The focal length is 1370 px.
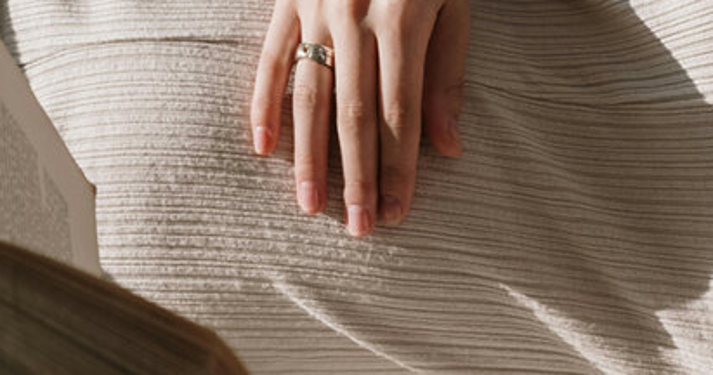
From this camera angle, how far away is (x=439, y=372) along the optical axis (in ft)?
2.57

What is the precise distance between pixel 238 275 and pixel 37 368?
0.41m

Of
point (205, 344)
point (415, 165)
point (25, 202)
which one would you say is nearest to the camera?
point (205, 344)

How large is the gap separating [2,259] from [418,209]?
0.43 m

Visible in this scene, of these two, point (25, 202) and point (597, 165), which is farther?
point (597, 165)

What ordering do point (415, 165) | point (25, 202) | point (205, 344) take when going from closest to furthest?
point (205, 344) < point (25, 202) < point (415, 165)

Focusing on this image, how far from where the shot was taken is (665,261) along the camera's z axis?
2.44 ft

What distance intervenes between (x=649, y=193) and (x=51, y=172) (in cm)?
36

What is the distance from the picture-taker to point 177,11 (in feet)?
2.41

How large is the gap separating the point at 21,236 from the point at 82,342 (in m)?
0.10

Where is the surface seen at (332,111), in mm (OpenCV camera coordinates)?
(-13, -40, 728)

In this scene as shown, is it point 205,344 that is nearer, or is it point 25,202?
point 205,344

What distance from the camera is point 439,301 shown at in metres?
0.74

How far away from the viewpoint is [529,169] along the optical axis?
741 mm

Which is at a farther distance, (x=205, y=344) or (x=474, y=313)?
(x=474, y=313)

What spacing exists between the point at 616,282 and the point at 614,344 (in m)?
0.04

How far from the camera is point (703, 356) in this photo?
0.75 meters

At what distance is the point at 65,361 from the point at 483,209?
0.43m

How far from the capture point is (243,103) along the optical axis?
72 cm

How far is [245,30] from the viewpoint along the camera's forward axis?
0.74 meters

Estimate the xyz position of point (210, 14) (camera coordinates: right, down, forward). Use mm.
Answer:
(-79, -93, 736)

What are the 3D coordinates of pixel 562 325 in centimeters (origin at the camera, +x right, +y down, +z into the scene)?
(11, 7, 76)

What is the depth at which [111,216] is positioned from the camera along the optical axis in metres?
0.72
